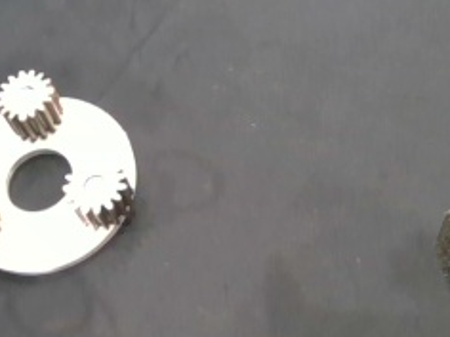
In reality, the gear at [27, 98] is 3.9 centimetres wide.
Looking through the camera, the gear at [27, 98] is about 42.7 centimetres away.
